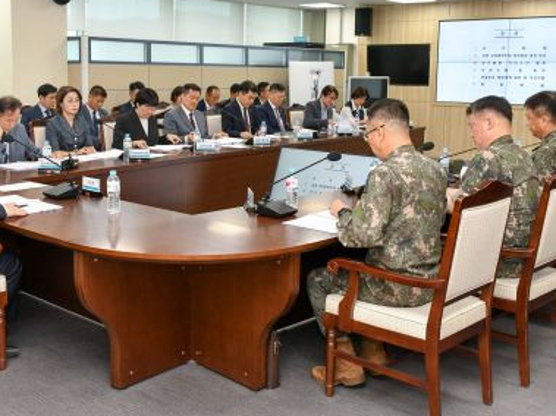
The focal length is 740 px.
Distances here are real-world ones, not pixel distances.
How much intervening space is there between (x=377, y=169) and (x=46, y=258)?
6.16ft

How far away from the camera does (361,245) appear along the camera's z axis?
2700mm

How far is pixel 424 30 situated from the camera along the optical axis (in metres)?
12.8

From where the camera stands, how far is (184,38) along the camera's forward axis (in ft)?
39.0

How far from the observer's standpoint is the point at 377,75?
13.5 metres

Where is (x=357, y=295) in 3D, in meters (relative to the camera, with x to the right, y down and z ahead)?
(0.30, 0.33, 2.83)

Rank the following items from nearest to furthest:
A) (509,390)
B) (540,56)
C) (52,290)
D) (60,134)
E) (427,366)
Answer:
1. (427,366)
2. (509,390)
3. (52,290)
4. (60,134)
5. (540,56)

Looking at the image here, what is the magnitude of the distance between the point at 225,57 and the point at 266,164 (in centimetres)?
470

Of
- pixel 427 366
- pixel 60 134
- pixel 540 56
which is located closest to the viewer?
pixel 427 366

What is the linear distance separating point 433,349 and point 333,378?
1.74ft

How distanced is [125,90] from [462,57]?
612cm

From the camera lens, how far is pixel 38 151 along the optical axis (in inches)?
198

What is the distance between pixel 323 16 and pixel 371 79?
6.65ft

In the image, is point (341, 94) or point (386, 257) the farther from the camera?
point (341, 94)

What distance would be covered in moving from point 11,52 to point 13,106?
4169 mm

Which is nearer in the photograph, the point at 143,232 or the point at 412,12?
the point at 143,232

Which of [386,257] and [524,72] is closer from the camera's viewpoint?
[386,257]

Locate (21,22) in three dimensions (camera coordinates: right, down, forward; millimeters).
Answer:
(-2914, -2107, 8345)

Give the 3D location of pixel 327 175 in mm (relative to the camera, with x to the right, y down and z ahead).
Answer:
(344, -228, 5151)

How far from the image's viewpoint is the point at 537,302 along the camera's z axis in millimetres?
3292

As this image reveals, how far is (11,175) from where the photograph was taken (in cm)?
434

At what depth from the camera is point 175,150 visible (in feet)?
19.3

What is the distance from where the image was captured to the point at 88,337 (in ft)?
11.7
